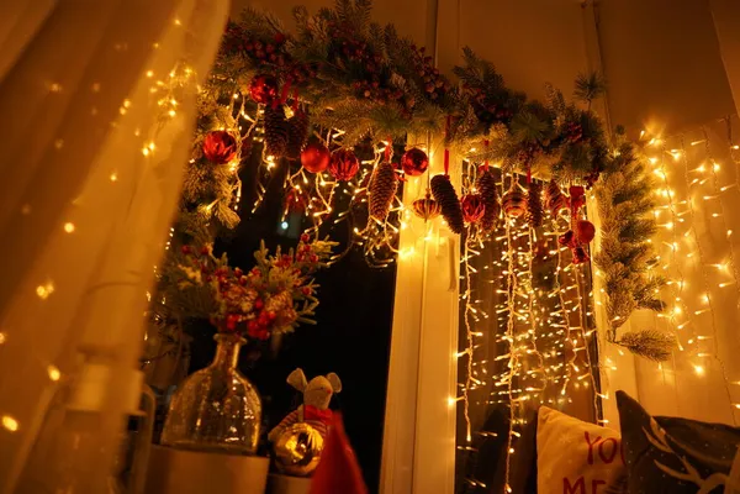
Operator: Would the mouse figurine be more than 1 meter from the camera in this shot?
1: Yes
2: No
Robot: 1
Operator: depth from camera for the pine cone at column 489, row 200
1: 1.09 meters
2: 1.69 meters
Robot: 2
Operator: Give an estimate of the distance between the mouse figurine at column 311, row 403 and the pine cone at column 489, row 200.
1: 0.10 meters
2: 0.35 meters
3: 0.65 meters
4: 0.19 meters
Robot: 3
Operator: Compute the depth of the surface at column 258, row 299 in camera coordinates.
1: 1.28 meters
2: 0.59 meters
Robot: 1
